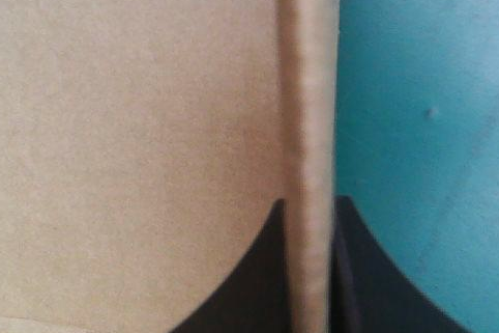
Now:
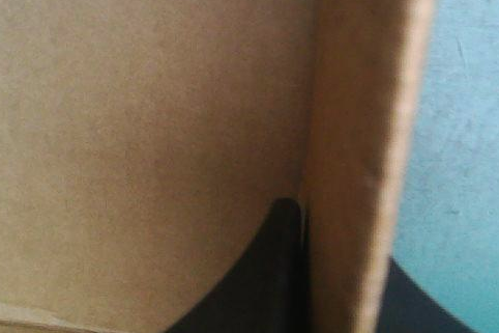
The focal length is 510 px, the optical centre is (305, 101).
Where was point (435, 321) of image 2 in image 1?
on the gripper
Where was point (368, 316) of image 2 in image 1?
on the gripper
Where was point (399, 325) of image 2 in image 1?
on the gripper
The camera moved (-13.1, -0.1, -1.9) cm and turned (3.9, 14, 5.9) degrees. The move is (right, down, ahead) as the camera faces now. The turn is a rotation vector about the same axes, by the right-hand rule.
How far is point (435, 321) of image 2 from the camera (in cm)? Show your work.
In image 1: it moves with the camera, so can't triangulate
Depth by eye ≈ 7.2 cm
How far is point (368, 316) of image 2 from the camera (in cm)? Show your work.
In image 1: it moves with the camera, so can't triangulate
Depth by eye ≈ 7.3 cm
